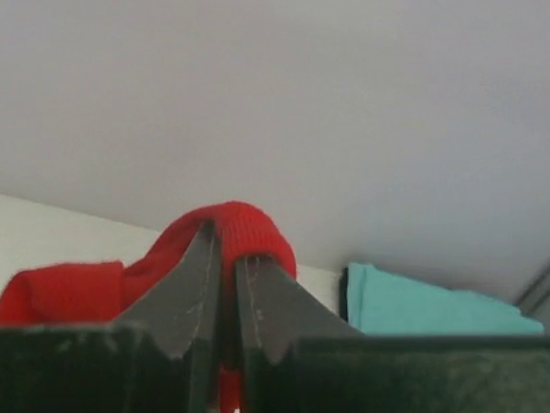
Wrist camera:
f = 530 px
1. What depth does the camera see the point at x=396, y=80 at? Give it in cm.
65.7 cm or so.
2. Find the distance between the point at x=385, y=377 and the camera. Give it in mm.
33 mm, roughly.
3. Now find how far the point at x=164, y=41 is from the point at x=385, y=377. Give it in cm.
About 65.4 cm apart.
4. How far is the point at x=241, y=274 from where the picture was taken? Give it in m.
Roughly 0.102 m.
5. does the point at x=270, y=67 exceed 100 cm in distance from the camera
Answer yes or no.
no
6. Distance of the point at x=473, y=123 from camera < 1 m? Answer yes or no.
yes
